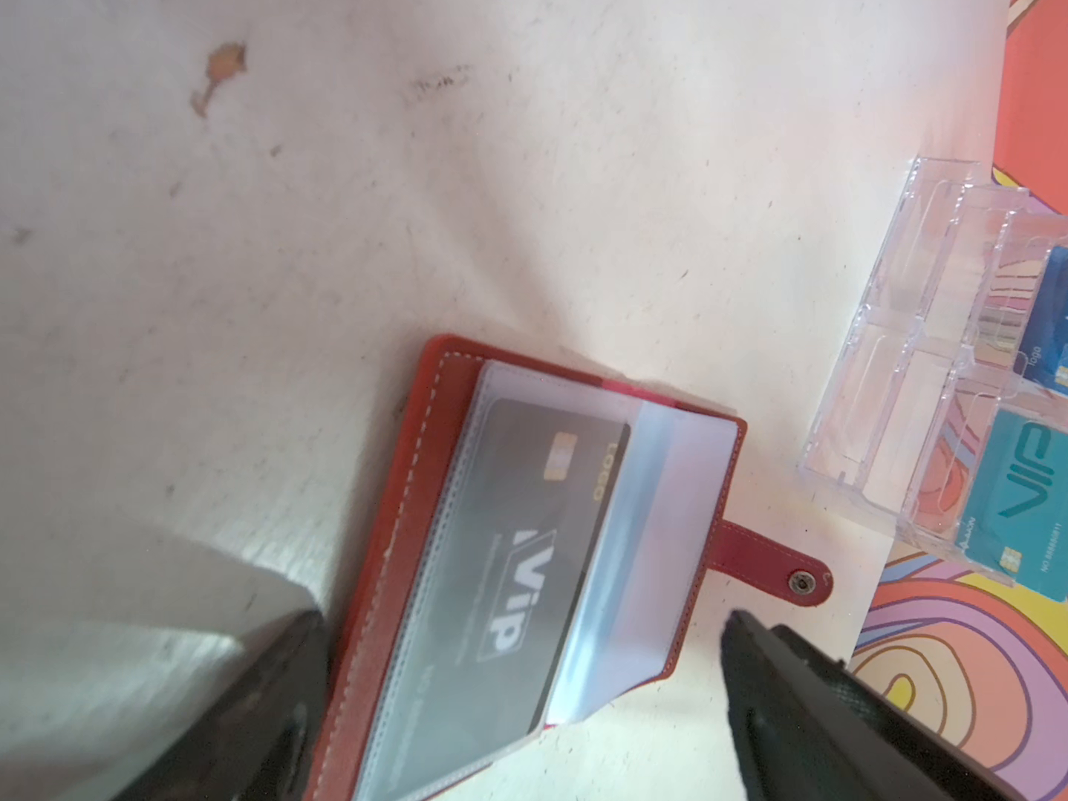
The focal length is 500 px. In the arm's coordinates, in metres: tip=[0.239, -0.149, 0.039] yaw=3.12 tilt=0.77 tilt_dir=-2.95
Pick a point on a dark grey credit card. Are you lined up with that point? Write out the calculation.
Dark grey credit card: at (468, 693)
Spot straight below the gripper: (465, 589)
Gap right in the picture ≈ 0.000 m
Gap up in the picture ≈ -0.028 m
Picture right, in the arm's axes = (cos(yaw), sin(yaw)) = (cos(3.12), sin(3.12)) = (-1.000, 0.022)
Picture up, in the arm's axes = (-sin(yaw), cos(yaw)) = (-0.022, -1.000)
Move = gap right · picture right + gap up · picture up = 0.000 · (-1.000, 0.022) + (-0.028) · (-0.022, -1.000) = (0.001, 0.028) m
Goal = tip + move = (0.239, -0.149) + (0.001, 0.028) = (0.240, -0.121) m
Distance to move = √(0.001² + 0.028²) = 0.028 m
Lined up (within 0.02 m)? 0.028 ≥ 0.02, so no
